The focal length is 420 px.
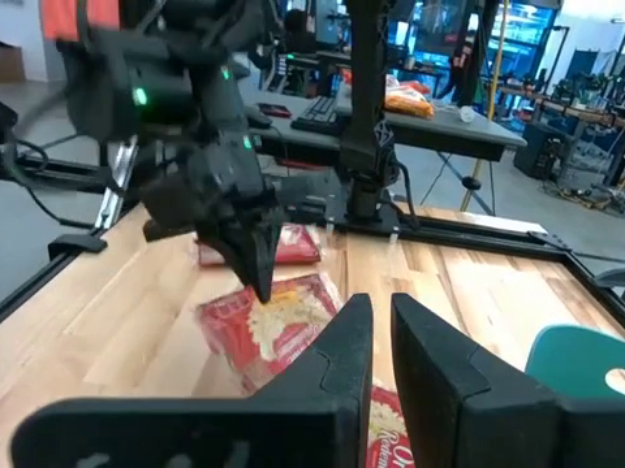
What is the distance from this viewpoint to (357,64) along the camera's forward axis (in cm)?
56.9

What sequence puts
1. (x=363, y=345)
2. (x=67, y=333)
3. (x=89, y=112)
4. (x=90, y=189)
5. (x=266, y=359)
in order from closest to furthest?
(x=363, y=345), (x=89, y=112), (x=266, y=359), (x=67, y=333), (x=90, y=189)

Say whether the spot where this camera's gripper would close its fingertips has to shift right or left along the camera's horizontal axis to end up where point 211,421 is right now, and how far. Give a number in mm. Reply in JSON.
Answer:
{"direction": "left", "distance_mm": 27}

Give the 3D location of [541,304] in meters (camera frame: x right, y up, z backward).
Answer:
(0.324, -0.101, -0.572)

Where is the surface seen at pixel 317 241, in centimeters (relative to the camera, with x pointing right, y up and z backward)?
(0.8, -1.1, -65.0)

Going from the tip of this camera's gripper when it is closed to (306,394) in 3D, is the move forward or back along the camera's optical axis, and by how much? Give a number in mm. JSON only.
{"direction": "back", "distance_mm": 49}

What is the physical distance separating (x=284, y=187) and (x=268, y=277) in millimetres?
88

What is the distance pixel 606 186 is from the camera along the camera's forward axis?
392.2 centimetres

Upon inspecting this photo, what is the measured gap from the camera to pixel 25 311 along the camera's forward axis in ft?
1.41

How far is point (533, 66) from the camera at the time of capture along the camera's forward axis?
178.92 inches

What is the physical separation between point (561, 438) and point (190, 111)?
0.34 meters

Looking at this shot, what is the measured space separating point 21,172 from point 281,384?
799 mm

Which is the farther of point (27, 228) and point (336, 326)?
point (27, 228)

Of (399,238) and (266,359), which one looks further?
(399,238)

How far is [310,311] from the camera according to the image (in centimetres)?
36.7

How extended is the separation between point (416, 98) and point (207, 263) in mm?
699

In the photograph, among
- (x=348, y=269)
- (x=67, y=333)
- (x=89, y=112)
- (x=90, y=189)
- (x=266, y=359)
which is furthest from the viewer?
(x=90, y=189)

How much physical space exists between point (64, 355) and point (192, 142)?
222 millimetres

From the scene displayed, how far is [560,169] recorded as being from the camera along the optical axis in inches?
165.01

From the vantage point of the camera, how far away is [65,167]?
725 mm

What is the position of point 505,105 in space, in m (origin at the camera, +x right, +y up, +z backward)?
(2.350, 1.557, -4.935)

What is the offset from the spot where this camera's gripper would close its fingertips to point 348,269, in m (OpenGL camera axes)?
(0.032, -0.031, -0.481)

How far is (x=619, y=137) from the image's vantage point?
3768 mm

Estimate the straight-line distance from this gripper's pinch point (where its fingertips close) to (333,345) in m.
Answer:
0.04

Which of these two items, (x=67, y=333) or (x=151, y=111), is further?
(x=67, y=333)

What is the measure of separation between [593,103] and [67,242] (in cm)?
480.1

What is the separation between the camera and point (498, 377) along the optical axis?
61mm
